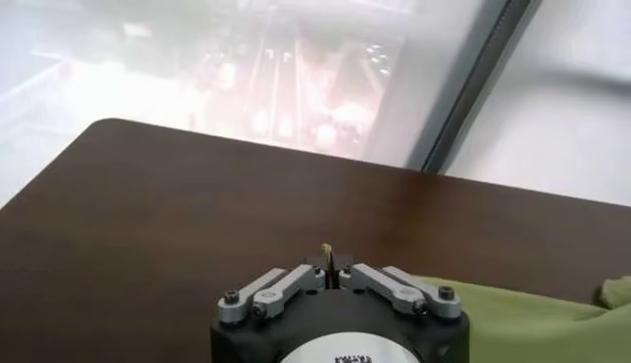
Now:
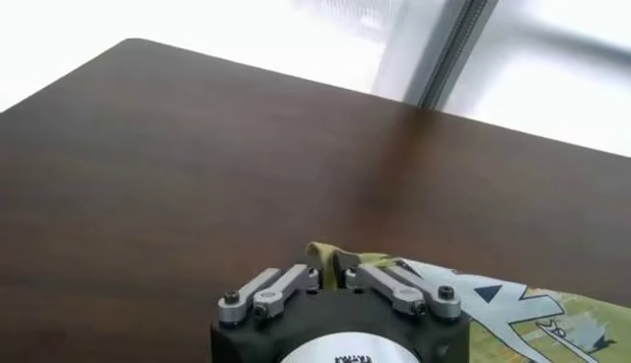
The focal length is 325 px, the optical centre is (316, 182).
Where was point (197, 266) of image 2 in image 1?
out of view
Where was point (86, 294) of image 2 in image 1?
out of view
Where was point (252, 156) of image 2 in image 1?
[218, 246]
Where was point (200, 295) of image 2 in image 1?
out of view
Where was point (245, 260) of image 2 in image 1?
out of view
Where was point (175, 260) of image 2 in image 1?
out of view
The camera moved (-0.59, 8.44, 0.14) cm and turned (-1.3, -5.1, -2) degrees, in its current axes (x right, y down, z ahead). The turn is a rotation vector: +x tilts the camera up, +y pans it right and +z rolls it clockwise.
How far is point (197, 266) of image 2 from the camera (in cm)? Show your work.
Same point in image 1: out of view, so can't triangulate
Estimated depth ~ 23.1 cm
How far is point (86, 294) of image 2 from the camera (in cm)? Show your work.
Same point in image 1: out of view, so can't triangulate
Estimated depth ~ 19.8 cm
